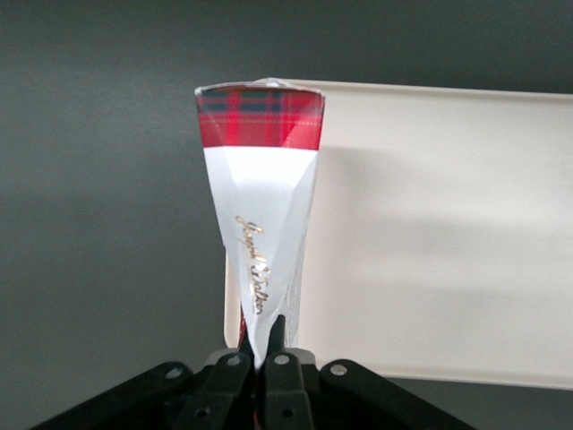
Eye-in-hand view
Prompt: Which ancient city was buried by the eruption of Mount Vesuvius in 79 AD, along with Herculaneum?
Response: Pompeii was buried by that eruption.

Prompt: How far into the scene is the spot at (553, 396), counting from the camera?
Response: 33.3 centimetres

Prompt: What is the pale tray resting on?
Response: A dark grey surface

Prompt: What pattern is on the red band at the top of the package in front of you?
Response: Tartan

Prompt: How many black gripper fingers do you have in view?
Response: There are two black gripper fingers in view.

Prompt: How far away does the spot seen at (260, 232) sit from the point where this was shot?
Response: 12.9 centimetres

